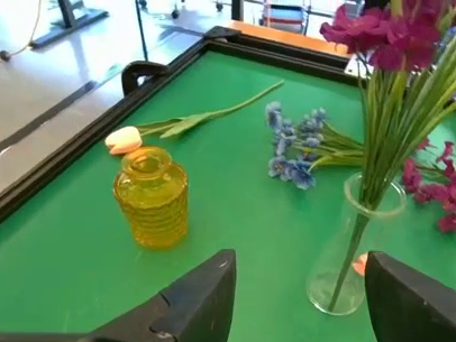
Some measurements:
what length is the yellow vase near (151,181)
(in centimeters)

10.8

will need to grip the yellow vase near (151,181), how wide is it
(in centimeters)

6.7

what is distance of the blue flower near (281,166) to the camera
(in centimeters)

48.1

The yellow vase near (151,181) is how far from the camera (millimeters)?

343

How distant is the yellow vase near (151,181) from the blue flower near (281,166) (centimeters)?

19.2

